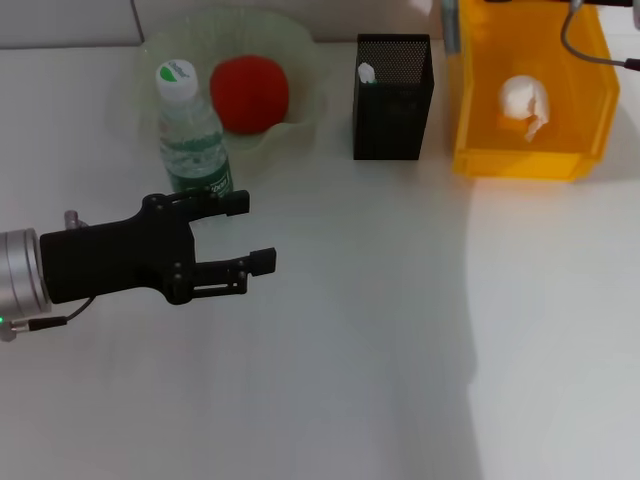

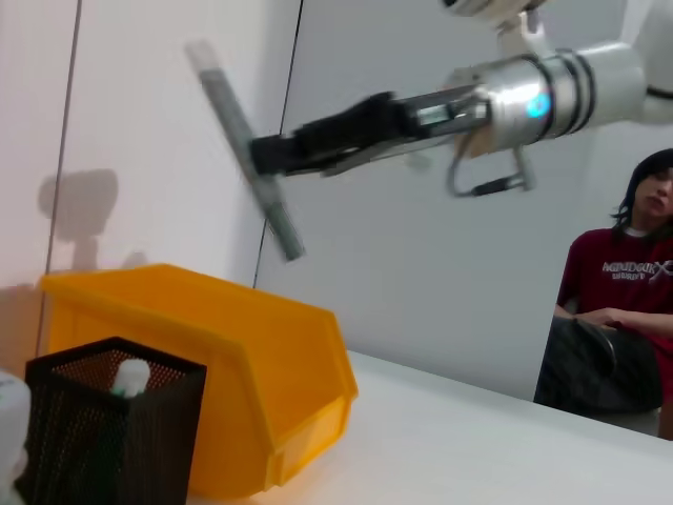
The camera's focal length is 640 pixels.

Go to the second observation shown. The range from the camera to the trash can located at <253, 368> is 40cm.
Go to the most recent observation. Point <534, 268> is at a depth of 78cm.
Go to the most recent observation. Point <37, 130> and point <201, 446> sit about 25cm from each other.
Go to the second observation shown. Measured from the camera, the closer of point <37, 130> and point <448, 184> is point <37, 130>.
